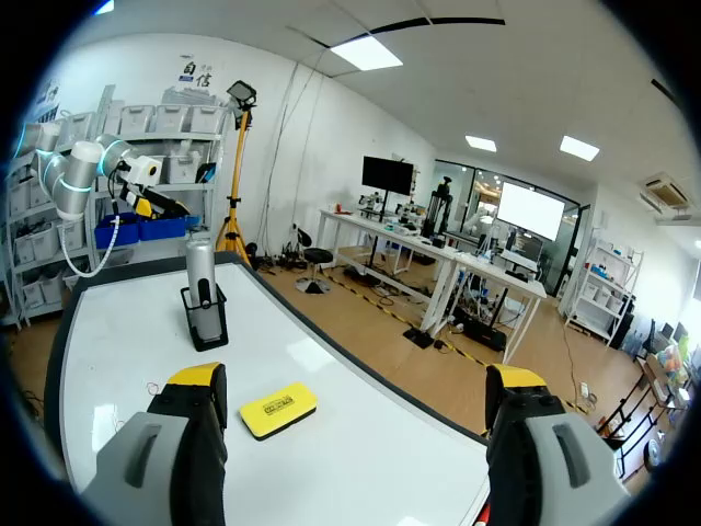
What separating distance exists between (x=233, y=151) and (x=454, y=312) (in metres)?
2.988

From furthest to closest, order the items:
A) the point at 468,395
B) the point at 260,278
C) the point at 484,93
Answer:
the point at 484,93 → the point at 468,395 → the point at 260,278

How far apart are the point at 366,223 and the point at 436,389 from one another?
64.35 inches

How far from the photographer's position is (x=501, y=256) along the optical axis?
164.8cm

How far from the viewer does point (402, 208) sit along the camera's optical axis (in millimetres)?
2735

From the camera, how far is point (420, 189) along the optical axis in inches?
208.77

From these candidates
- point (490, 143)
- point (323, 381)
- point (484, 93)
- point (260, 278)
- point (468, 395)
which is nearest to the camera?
point (323, 381)

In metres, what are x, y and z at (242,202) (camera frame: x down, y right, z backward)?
(-0.747, -1.282, -2.306)

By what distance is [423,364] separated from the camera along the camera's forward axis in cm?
156.4

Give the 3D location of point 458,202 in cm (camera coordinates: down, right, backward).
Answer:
(-169.9, 261.9, -535.1)

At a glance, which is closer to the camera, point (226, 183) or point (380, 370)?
point (380, 370)

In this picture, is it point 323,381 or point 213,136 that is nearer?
point 323,381

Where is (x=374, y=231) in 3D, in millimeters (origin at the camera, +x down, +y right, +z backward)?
(-333, 161, -2077)

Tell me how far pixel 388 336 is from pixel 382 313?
0.358 meters

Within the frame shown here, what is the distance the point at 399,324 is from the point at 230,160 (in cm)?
241.0

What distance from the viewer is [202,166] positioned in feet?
5.256

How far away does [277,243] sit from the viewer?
9.470ft

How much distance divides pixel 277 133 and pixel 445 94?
2.219 meters

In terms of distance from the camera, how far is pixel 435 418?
313 millimetres

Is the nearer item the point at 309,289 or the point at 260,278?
the point at 260,278

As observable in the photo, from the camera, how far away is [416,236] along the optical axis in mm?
2078

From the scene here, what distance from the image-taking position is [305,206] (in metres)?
3.016

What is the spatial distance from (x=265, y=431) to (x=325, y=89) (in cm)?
347.0
